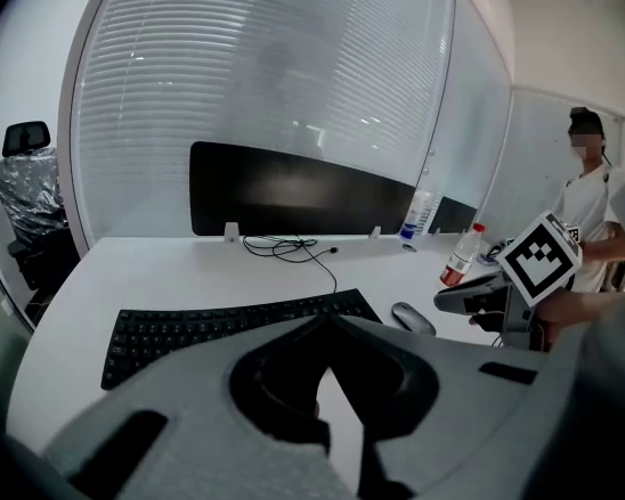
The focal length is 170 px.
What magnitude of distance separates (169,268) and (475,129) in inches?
59.34

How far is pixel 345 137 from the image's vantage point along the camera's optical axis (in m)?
0.46

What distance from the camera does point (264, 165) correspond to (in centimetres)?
38.7

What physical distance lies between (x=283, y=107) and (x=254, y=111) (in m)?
0.07

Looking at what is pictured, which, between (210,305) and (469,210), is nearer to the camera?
(210,305)

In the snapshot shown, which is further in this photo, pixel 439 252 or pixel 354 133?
pixel 439 252

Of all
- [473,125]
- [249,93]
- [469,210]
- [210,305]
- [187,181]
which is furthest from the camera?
[469,210]

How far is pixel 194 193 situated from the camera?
35.9cm

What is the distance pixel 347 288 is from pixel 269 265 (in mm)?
192

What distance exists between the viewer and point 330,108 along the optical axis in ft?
1.30

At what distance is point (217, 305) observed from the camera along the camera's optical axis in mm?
286

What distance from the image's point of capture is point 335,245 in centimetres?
57.4

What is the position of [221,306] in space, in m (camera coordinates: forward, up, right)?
(0.287, -0.103, -0.161)

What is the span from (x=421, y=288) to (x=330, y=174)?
0.43 meters

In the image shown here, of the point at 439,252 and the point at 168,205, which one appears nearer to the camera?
the point at 168,205

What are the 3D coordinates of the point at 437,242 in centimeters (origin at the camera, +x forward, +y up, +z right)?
(84.5, 3.4, 71.3)

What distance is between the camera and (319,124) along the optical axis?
0.41m

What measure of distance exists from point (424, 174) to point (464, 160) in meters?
0.42

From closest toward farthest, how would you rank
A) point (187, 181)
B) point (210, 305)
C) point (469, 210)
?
point (210, 305)
point (187, 181)
point (469, 210)

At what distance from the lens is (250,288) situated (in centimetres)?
34.1

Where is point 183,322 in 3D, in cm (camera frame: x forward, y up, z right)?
(22.0, -11.1, -19.3)

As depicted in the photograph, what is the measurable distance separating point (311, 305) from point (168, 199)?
1.454ft

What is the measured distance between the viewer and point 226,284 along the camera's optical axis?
334 mm
